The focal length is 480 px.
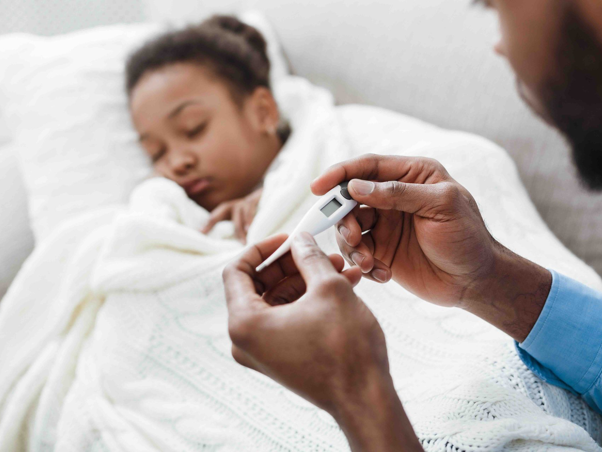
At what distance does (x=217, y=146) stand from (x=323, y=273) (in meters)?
0.64

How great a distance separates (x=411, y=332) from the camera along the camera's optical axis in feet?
2.05

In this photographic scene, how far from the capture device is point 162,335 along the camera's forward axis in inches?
26.5

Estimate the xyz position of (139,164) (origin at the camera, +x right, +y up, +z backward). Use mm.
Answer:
(-350, 134, -1031)

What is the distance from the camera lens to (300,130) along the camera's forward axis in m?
0.94

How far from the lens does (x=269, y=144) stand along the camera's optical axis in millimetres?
1030

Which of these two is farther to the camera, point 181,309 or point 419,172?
point 181,309

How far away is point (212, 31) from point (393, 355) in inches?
34.3

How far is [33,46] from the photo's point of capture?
3.50 ft

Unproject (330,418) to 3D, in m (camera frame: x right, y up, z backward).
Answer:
(0.03, -0.22, -0.54)

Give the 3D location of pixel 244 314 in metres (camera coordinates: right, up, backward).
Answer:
(-0.04, -0.07, -0.37)

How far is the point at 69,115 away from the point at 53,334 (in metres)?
0.51

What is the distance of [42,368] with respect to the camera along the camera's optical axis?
68 cm

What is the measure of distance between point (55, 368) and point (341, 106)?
772mm

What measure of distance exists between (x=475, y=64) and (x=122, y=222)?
67 centimetres

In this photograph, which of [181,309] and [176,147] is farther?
[176,147]

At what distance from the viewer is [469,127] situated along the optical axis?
891 mm

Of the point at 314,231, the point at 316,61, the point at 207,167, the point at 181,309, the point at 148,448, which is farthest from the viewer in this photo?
the point at 316,61

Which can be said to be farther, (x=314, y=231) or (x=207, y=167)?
(x=207, y=167)

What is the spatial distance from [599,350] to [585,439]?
0.40ft

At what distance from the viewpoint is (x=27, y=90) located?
3.33 feet

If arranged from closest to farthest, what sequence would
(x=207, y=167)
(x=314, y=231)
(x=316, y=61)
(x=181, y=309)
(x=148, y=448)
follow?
(x=314, y=231) < (x=148, y=448) < (x=181, y=309) < (x=207, y=167) < (x=316, y=61)

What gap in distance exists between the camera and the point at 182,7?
1.44 meters
